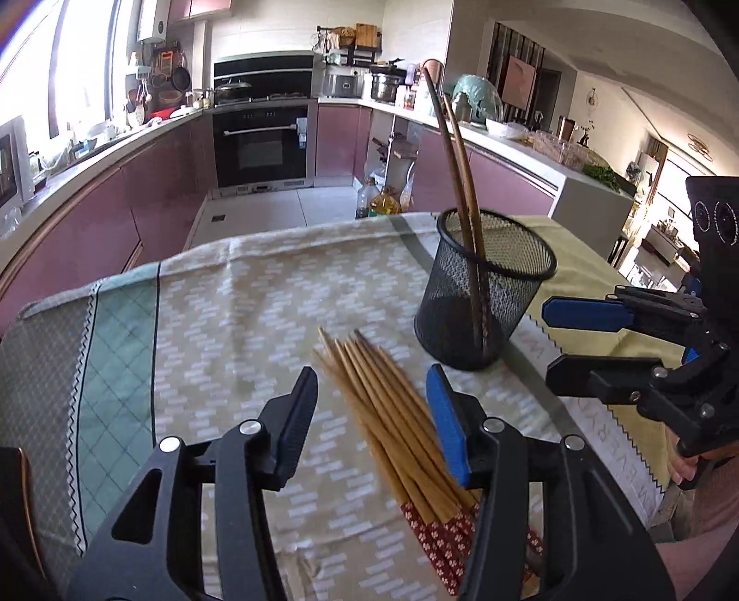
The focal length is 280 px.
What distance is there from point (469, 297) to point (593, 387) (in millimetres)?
101

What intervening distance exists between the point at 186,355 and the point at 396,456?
0.17 m

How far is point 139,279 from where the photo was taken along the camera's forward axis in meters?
0.22

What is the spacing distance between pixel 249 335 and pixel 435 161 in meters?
1.22

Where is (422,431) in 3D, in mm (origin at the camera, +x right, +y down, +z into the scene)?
(33, 86, 170)

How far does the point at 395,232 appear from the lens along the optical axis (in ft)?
1.10

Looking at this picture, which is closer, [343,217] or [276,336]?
[276,336]

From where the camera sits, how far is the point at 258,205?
1989 mm

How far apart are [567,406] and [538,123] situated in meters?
3.00

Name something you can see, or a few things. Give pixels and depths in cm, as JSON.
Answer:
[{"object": "tablecloth", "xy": [596, 419], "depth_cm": 17.5}]

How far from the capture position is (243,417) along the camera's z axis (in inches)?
6.40

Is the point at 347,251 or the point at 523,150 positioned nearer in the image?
the point at 347,251

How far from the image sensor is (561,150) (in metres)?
0.71

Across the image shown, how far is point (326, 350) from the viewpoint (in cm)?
21.4

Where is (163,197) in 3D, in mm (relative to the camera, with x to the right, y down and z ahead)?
(-1013, -497, 1048)

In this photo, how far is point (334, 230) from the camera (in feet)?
1.03

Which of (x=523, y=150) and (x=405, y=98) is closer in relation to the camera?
(x=523, y=150)

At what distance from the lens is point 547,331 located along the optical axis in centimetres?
25.4
